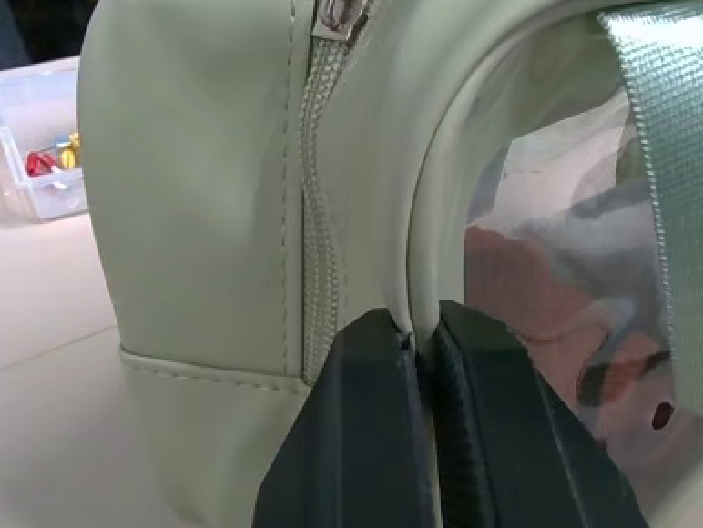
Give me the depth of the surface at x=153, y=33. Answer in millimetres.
129 mm
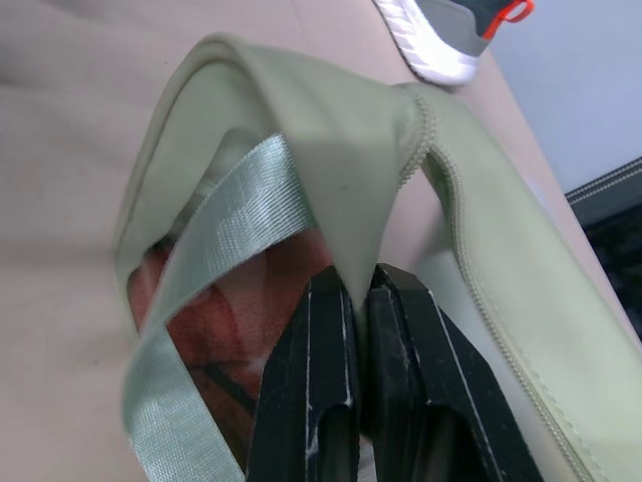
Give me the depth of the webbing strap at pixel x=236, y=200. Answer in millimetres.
79 mm
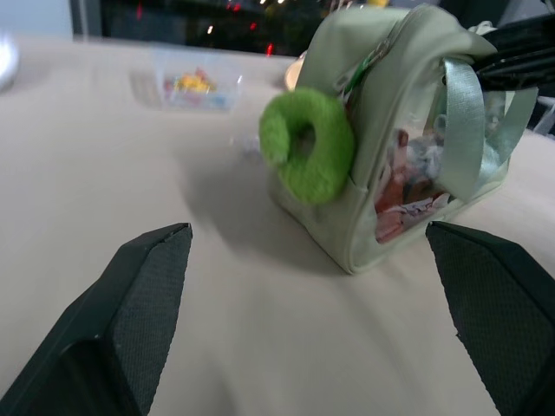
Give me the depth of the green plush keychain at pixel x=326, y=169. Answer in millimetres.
191 mm
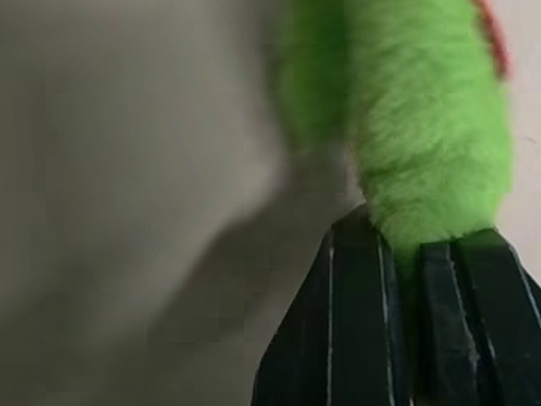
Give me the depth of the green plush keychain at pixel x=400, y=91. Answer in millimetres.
78 mm
